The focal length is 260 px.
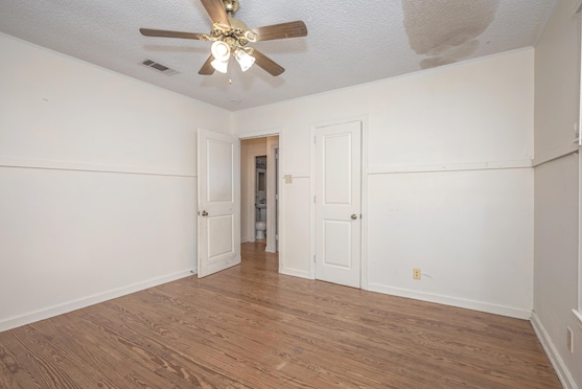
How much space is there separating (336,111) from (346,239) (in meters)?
1.72

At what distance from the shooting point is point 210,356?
6.29 feet

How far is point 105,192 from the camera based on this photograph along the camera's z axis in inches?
116

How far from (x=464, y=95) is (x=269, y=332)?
304 centimetres

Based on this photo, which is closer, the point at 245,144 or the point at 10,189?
the point at 10,189

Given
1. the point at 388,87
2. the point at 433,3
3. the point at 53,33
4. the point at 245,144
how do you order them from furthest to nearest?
1. the point at 245,144
2. the point at 388,87
3. the point at 53,33
4. the point at 433,3

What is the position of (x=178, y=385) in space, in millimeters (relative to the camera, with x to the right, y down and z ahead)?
(-714, 1208, 1626)

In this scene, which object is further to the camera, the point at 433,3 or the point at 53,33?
the point at 53,33

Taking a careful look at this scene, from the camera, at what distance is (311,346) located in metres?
2.03

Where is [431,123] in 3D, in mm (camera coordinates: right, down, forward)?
(1555, -778, 2937)

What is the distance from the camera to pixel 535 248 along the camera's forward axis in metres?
2.38

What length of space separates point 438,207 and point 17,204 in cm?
412

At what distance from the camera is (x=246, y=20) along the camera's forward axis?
6.99 ft

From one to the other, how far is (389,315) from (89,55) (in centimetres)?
399

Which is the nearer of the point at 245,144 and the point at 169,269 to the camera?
the point at 169,269

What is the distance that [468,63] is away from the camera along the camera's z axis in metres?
2.74

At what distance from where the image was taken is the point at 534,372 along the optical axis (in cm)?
173

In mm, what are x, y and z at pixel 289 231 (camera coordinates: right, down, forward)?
(-18, 562, 3906)

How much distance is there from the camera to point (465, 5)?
1950mm

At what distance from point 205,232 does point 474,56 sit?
12.6ft

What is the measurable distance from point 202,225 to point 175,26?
242 cm

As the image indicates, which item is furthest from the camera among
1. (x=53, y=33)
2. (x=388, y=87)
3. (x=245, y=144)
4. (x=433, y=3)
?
(x=245, y=144)

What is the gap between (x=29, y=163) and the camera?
2419 mm
